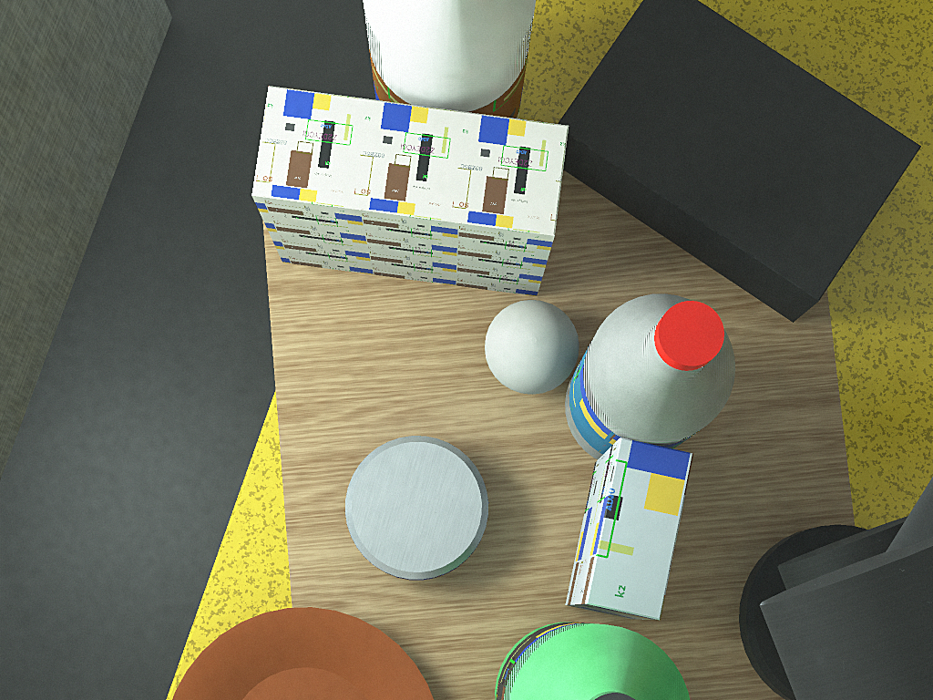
the can at (x=416, y=508) z distance from camera:
43.2 inches
depth reading for the box at (x=630, y=530):
38.1 inches
camera-to-ball at (x=531, y=346) distance:
43.0 inches
depth of the bottle at (x=651, y=375):
35.7 inches
the surface at (x=227, y=501) vs the surface at (x=779, y=190) nearer:
The surface at (x=779, y=190)
camera range to the surface at (x=683, y=185):
42.5 inches
